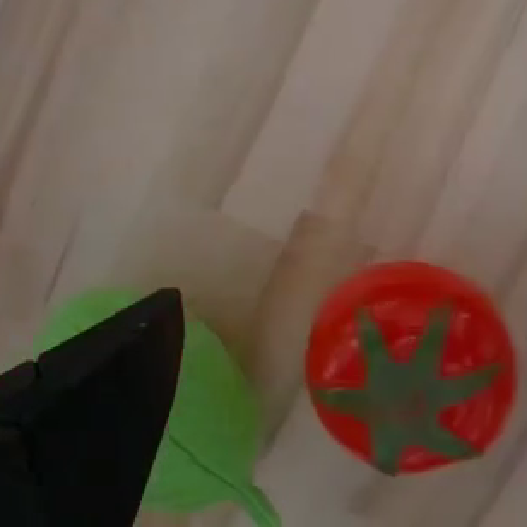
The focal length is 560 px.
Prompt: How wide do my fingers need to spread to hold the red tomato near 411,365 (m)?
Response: 0.050 m

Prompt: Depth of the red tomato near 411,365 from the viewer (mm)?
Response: 126 mm

